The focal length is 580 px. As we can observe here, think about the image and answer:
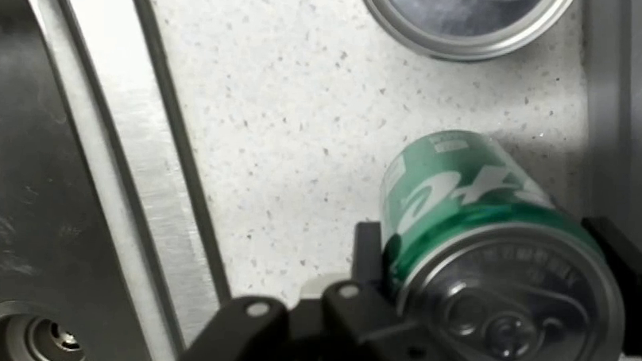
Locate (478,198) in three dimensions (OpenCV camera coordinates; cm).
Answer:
(3.9, 0.4, 14.0)

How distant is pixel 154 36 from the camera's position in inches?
9.89

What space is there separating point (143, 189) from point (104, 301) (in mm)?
217

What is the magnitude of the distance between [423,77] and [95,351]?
1.181 ft

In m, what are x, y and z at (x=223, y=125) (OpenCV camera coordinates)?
(-0.042, -0.024, 0.257)

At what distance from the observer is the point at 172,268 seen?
0.276m

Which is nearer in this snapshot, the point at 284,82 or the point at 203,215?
the point at 284,82

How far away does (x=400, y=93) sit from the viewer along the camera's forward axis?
242mm

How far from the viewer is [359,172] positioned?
0.833 ft

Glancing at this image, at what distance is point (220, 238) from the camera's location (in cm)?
27.3

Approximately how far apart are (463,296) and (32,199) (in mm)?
380

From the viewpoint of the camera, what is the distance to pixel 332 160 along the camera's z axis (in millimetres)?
254

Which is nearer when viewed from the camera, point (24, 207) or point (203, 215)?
point (203, 215)

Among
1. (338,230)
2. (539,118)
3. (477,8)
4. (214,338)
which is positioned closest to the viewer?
(214,338)

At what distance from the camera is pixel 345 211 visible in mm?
260

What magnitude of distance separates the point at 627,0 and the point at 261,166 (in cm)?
16.4

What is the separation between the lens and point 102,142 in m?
0.269

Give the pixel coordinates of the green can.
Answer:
(459, 176)
